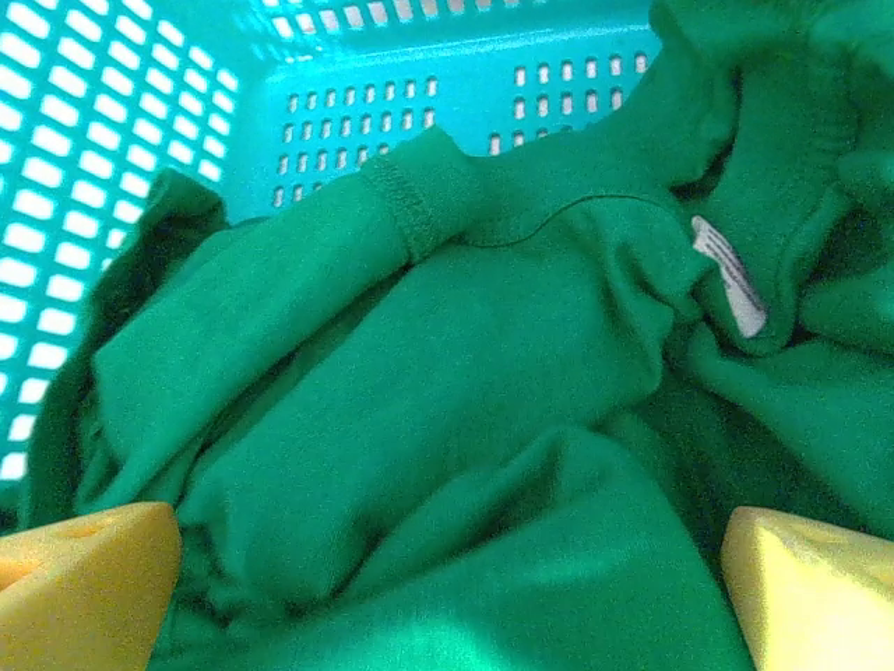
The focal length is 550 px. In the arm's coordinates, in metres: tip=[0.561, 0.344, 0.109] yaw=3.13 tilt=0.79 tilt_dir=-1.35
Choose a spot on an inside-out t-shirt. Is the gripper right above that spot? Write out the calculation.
Inside-out t-shirt: at (461, 406)
Going straight down, the gripper lands at: (455, 531)
Offset right in the image ≈ -0.002 m
Offset up in the image ≈ 0.025 m
Image right, in the arm's axes = (cos(yaw), sin(yaw)) = (cos(3.13), sin(3.13)) = (-1.000, 0.012)
Image up, in the arm's axes = (-sin(yaw), cos(yaw)) = (-0.012, -1.000)
Move = offset right * image right + offset up * image up = -0.002 * (-1.000, 0.012) + 0.025 * (-0.012, -1.000) = (0.002, -0.025) m
New position = tip + move = (0.561, 0.344) + (0.002, -0.025) = (0.563, 0.319) m
Length of the move = sqrt(0.002^2 + (-0.025)^2) = 0.025 m
Lined up (within 0.02 m)? 0.025 >= 0.02, so no
